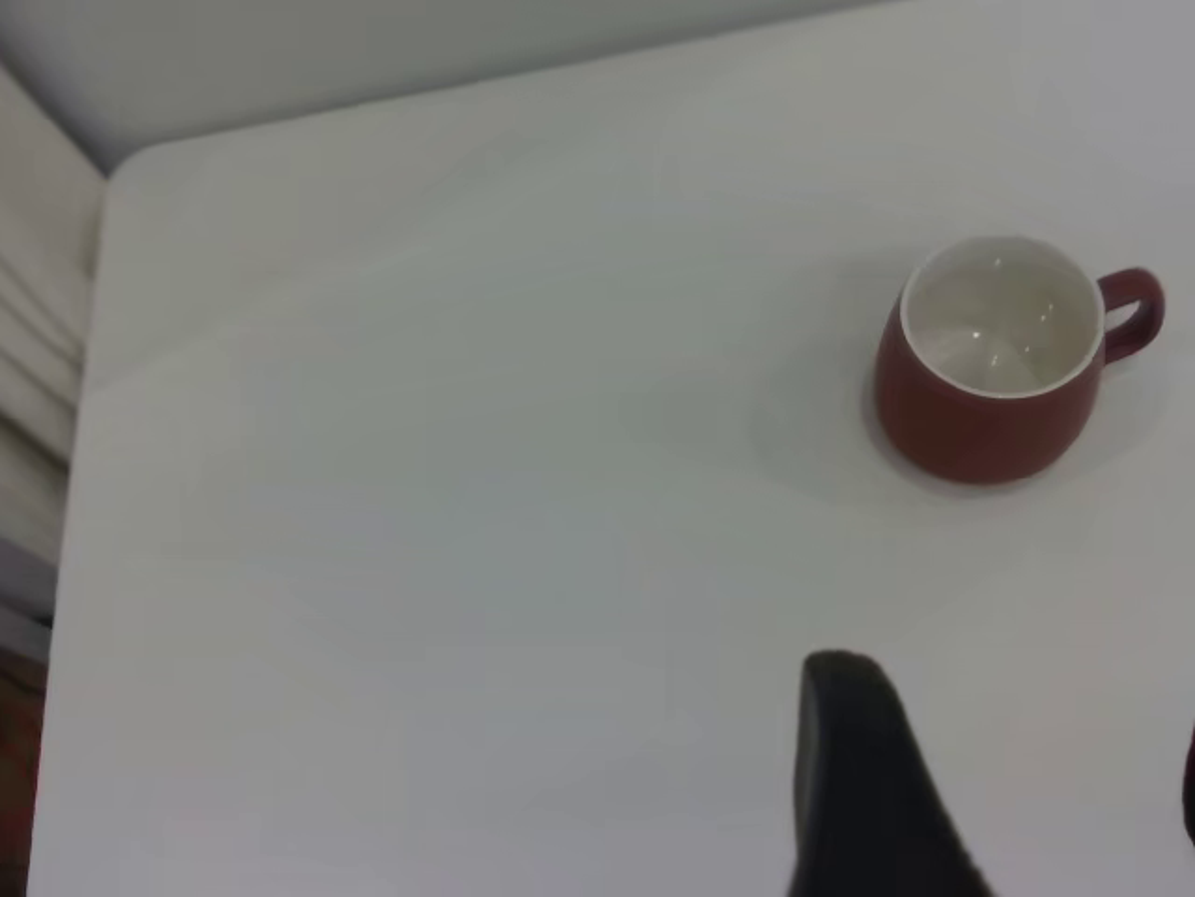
What's the actual width across the red cup? In inches, please. Digits only. Answer: 3.4
